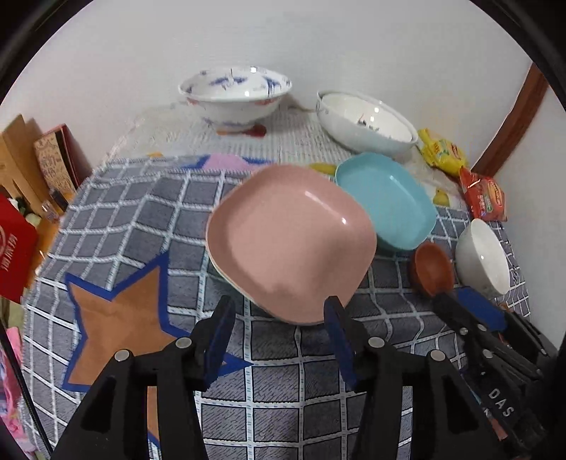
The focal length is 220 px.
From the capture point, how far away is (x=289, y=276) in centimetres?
19.6

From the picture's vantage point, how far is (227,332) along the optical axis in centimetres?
9.6

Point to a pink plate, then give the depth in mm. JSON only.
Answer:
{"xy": [290, 241], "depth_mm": 211}

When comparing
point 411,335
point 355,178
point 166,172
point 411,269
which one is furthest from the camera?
point 355,178

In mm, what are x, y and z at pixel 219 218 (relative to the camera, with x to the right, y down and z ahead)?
(-55, -25, 193)

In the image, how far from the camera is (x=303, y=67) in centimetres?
32.2

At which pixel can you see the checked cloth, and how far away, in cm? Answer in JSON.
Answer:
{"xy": [142, 219], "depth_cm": 19.1}

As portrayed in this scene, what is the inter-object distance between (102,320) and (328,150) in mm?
371

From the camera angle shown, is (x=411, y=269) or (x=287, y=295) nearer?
(x=287, y=295)

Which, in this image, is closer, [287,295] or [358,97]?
[287,295]

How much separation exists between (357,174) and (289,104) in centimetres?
24.4

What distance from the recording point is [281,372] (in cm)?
15.2

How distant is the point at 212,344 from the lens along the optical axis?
0.075 meters

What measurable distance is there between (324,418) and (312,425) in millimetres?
12

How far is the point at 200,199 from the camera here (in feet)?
0.746

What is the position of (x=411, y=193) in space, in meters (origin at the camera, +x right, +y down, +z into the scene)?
(0.194, -0.078, 0.272)

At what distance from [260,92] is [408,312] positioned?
0.417 m

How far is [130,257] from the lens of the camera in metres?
0.167

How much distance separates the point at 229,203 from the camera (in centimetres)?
19.8
